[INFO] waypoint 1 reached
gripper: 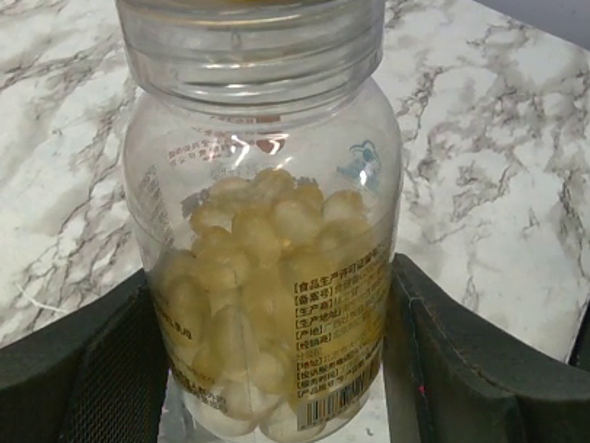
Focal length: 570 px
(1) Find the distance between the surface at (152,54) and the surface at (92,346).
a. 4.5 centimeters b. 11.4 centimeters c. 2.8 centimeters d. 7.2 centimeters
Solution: a.
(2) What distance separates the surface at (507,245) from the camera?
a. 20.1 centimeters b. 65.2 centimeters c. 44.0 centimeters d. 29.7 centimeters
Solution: c.
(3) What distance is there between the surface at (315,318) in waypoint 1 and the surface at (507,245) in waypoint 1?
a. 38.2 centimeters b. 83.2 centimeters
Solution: a.
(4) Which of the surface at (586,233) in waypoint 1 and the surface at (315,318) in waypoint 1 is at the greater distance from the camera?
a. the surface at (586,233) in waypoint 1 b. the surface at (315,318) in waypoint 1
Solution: a.
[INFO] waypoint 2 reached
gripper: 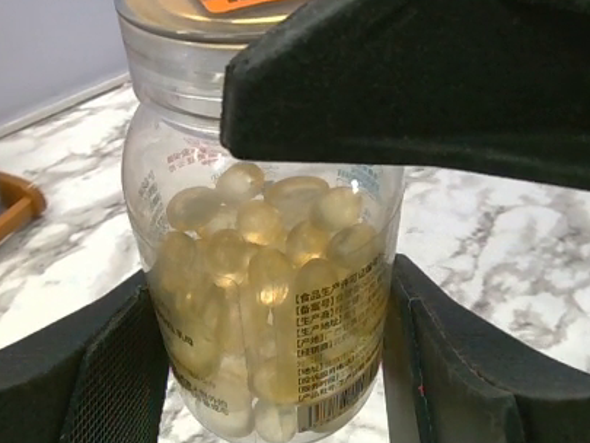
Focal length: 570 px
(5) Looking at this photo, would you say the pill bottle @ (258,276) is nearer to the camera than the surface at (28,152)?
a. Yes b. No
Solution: a.
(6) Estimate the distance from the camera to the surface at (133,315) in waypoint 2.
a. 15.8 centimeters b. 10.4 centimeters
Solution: b.
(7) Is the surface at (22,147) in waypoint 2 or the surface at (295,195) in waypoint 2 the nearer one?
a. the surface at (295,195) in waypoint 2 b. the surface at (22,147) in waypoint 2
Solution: a.
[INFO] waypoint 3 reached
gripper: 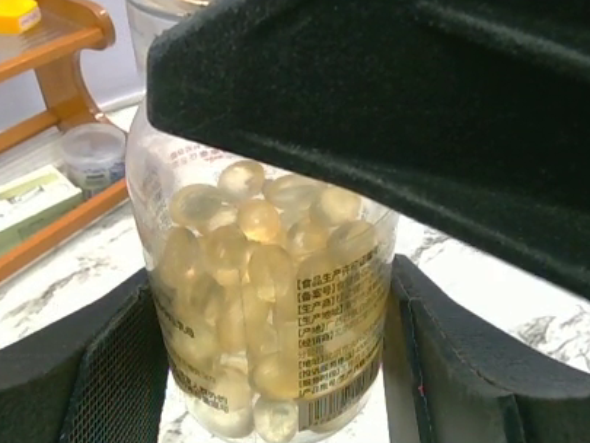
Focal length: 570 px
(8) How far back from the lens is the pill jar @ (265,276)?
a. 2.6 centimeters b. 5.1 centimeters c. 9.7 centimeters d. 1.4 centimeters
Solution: c.
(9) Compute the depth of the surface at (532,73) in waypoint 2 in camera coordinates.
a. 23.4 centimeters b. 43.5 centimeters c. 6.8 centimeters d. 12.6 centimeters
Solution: c.
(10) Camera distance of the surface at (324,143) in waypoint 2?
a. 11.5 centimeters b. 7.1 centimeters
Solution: b.
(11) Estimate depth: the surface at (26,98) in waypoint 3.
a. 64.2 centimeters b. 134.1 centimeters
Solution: a.
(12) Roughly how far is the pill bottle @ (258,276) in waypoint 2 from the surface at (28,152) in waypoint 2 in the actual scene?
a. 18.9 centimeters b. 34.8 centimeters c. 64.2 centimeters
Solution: c.
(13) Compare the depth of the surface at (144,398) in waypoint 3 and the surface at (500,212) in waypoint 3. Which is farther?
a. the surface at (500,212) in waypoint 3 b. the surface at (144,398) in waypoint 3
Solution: b.
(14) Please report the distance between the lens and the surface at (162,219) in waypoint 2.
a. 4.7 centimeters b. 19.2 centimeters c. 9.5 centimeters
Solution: c.
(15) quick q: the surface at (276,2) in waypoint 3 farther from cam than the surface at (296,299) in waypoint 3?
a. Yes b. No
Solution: b.
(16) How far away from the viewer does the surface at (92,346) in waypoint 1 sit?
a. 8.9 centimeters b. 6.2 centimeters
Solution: a.
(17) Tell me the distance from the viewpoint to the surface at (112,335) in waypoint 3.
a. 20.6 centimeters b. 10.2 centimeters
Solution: b.
